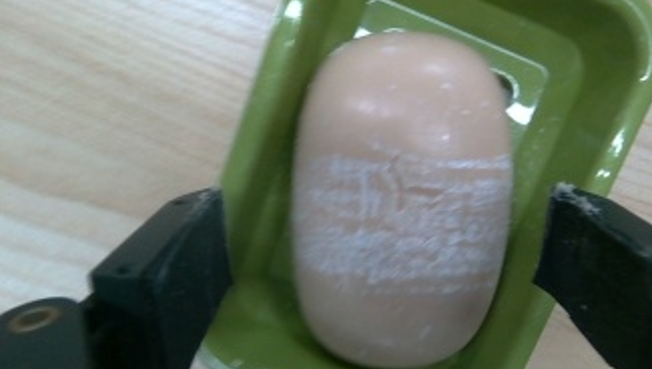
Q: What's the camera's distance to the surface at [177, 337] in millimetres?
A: 71
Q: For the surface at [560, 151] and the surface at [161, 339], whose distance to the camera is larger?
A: surface at [560, 151]
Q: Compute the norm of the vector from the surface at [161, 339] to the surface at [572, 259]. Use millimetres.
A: 76
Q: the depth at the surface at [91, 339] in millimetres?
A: 63
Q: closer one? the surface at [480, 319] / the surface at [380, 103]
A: surface at [380, 103]
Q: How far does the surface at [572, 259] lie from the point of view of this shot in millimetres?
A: 83
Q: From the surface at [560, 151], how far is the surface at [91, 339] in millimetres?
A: 122
